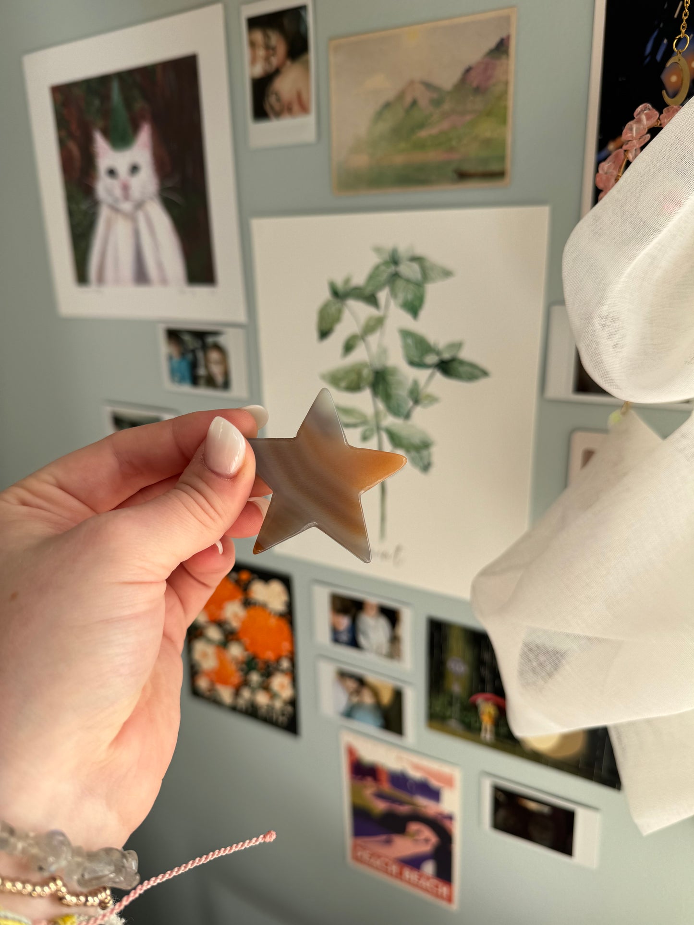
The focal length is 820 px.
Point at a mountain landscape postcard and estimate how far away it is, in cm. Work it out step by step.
Location: (423, 104)
Edge pixels: (332, 158), (512, 54)
Size in the image = √((512 - 332)² + (158 - 54)²) = 208 px
Actual size ≈ 15.3 cm
Depth = focal length × actual size / size in the image = 820 × 15.3 / 208 = 60.3 cm
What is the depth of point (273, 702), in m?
0.878
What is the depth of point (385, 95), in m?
0.619
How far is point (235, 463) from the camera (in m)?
0.497
